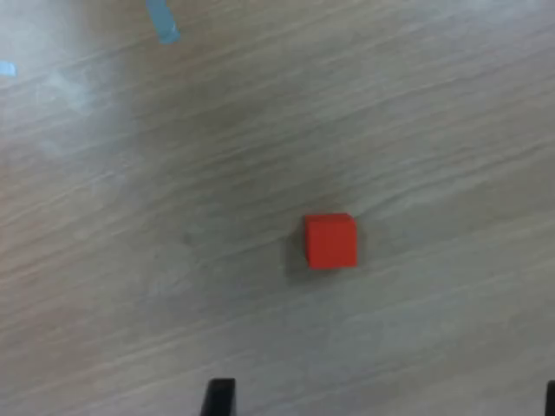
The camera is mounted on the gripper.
Query: I want to know how far point (409, 350) is from the camera. Roughly is fine.
Result: 13 inches
Query: How far apart, point to point, are point (45, 147) and point (546, 85)? Roughly is fine.
Result: 11 inches
Query: i need the depth for point (546, 85)
Roughly is fine.
Result: 12 inches
Query: Estimate how far from the lens point (73, 220) is. Roughly is fine.
Result: 12 inches
